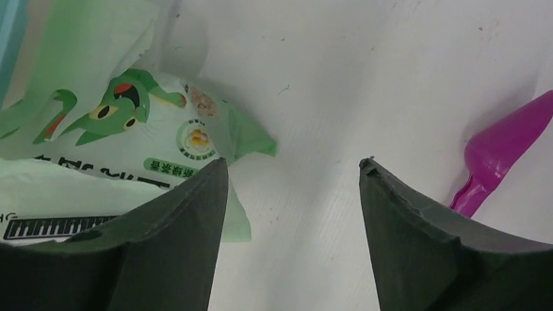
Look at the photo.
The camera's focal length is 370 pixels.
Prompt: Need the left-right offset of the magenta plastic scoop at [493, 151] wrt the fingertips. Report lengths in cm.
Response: right: 20.5 centimetres

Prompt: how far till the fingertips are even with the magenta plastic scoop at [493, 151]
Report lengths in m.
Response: 0.135 metres

